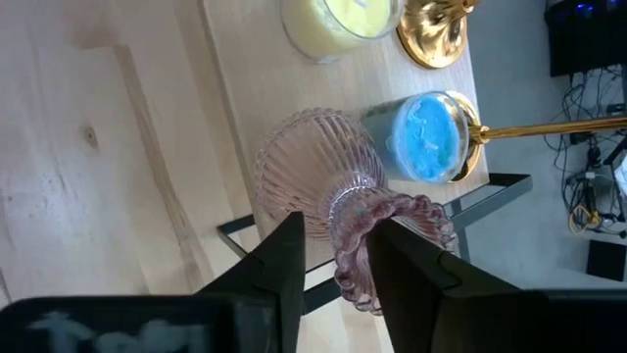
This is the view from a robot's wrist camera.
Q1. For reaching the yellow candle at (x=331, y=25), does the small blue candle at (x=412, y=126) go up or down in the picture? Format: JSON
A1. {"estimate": "up"}

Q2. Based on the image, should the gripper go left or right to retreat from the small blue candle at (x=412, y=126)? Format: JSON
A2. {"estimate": "left"}

